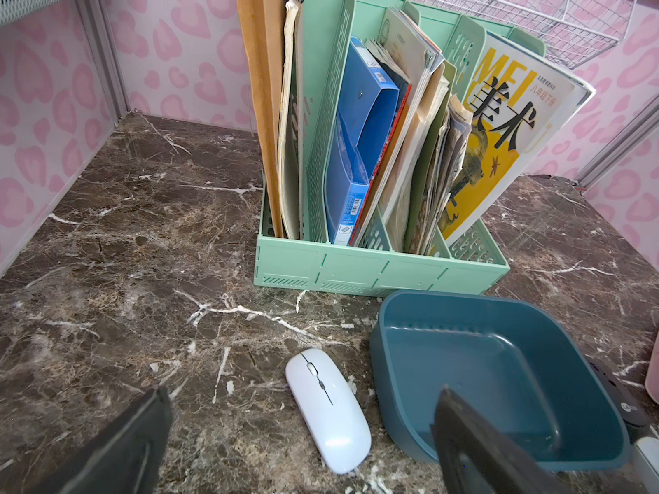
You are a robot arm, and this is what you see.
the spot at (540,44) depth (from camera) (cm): 37.8
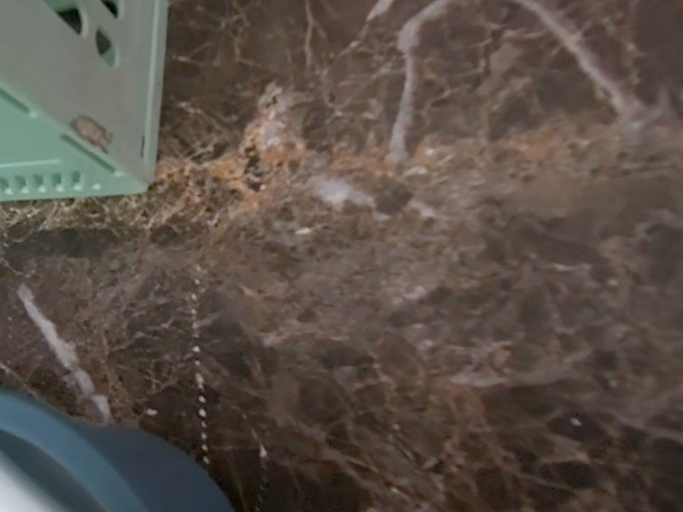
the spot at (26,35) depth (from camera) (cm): 10.7
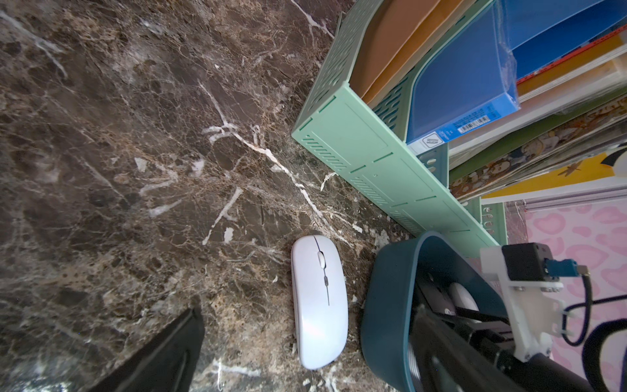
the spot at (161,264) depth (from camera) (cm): 16.0
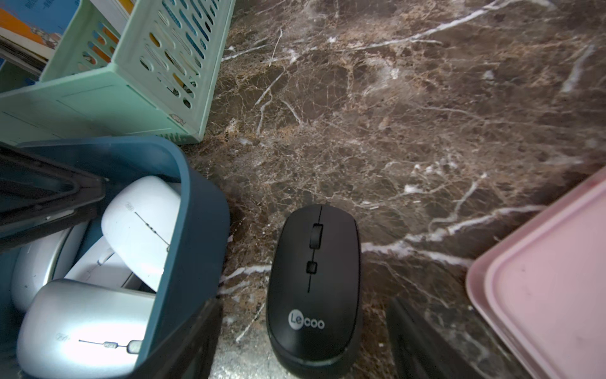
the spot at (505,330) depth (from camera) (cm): 10.6
